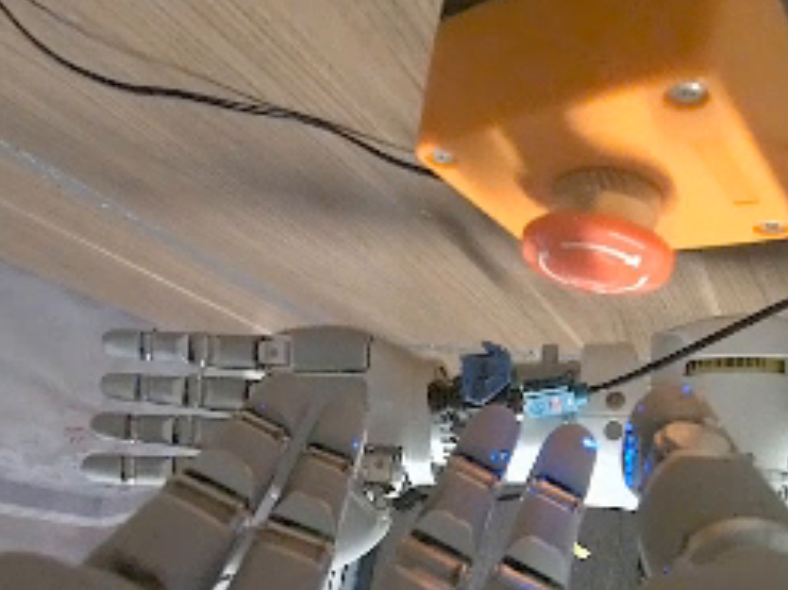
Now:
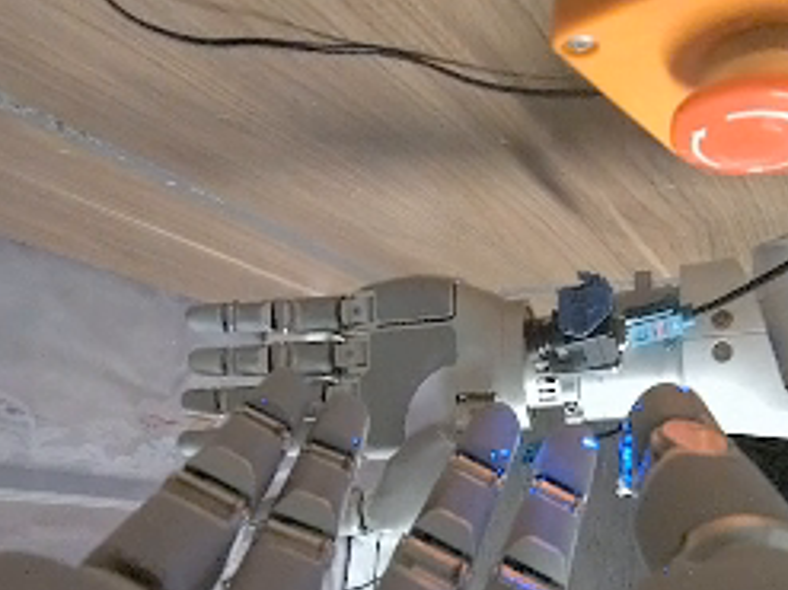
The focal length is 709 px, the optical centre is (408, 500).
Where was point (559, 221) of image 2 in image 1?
[483, 290]
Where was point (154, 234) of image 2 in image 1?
[92, 250]
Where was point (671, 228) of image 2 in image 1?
[586, 309]
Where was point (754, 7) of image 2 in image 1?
[587, 152]
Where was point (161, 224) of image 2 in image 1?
[98, 242]
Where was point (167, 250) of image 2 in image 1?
[106, 266]
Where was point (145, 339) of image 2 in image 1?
[79, 350]
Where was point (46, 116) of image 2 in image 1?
out of view
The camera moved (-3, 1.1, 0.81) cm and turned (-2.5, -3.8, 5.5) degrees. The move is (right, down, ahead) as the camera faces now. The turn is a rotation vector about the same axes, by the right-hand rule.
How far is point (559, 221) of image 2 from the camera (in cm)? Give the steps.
In image 1: (483, 290)
Lens distortion: small, but non-square pixels can throw off triangulation
Estimated depth ≈ 46.3 cm
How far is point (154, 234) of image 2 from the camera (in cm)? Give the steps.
In image 1: (92, 250)
Lens distortion: small, but non-square pixels can throw off triangulation
Estimated depth ≈ 57.8 cm
